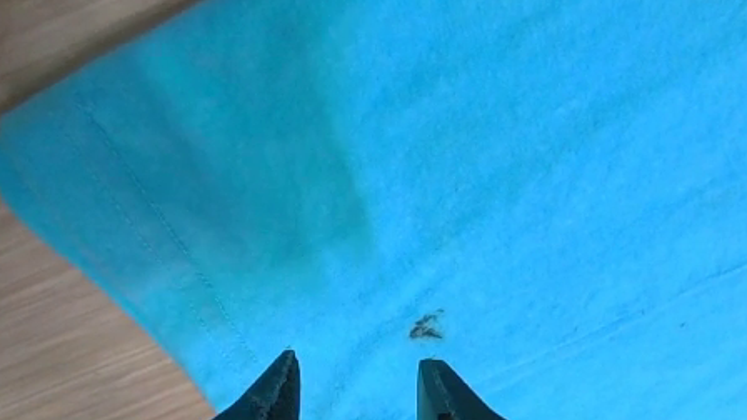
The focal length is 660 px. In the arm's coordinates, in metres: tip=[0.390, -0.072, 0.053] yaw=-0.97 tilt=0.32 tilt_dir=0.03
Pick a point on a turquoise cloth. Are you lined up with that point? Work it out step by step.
Turquoise cloth: pixel (566, 140)
Spot straight below the gripper: (339, 276)
Offset right in the image ≈ 0.060 m
Offset up in the image ≈ 0.036 m
Image right, in the arm's axes = (cos(yaw), sin(yaw)) = (cos(-0.97), sin(-0.97)) = (0.565, -0.825)
Image up, in the arm's axes = (-sin(yaw), cos(yaw)) = (0.825, 0.565)
Move = offset right × image right + offset up × image up = 0.060 × (0.565, -0.825) + 0.036 × (0.825, 0.565) = (0.064, -0.029) m
Target = tip + move = (0.390, -0.072) + (0.064, -0.029) = (0.454, -0.101) m
Length of the move = √(0.064² + (-0.029)²) = 0.070 m
Lined up (within 0.02 m)? 0.070 ≥ 0.02, so no
